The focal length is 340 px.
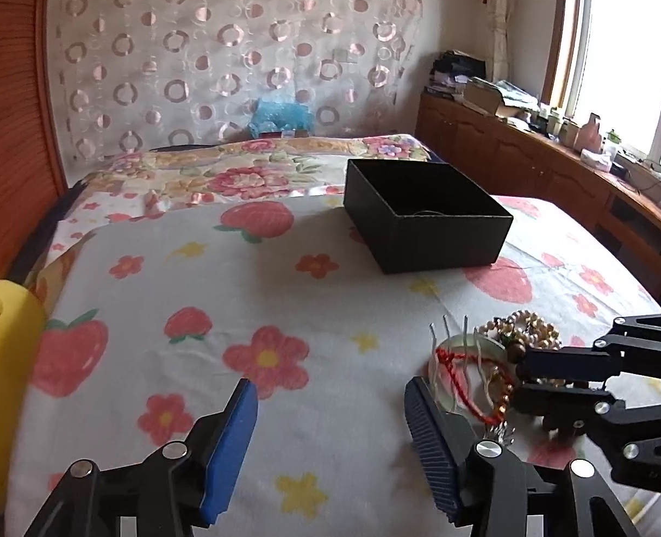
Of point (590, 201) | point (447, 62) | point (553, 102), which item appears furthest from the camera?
point (447, 62)

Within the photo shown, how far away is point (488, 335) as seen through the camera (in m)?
0.232

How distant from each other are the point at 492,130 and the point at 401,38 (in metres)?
0.884

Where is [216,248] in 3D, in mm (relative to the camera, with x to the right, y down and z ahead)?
(-105, -20, 297)

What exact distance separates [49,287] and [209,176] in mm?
801

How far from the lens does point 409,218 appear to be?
0.817 feet

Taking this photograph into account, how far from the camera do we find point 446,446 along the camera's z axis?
0.076m

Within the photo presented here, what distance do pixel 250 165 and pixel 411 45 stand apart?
1.530 m

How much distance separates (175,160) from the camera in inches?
47.03

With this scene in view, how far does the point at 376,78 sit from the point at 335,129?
0.449m

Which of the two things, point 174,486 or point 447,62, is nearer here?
point 174,486

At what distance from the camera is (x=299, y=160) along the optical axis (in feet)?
4.097

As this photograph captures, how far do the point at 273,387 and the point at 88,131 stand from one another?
2201 mm

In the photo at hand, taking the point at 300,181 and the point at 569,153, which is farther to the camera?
the point at 569,153

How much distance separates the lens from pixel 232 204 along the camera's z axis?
1.194 feet

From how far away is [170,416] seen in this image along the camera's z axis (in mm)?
165

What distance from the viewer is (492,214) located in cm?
30.4

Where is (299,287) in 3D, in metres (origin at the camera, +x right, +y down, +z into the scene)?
(-0.024, 0.015, 0.261)

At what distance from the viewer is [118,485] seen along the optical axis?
57 mm

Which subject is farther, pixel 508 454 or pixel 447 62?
pixel 447 62

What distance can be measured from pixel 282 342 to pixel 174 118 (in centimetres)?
202.0

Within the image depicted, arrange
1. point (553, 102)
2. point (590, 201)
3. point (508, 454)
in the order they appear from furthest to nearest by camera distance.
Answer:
1. point (553, 102)
2. point (590, 201)
3. point (508, 454)

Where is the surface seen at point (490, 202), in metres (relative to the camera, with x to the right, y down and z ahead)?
(0.160, -0.069, 0.306)
